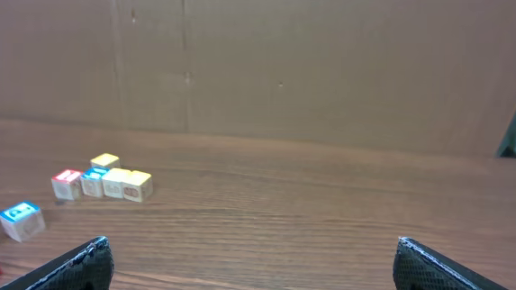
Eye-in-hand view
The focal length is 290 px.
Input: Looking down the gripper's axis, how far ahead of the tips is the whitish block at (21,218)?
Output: Roughly 0.190 metres ahead of the tips.
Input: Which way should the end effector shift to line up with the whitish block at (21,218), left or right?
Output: Left, I think.
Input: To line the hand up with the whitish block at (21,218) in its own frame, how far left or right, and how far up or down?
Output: Go 0.262 metres to the left and 0.139 metres down.
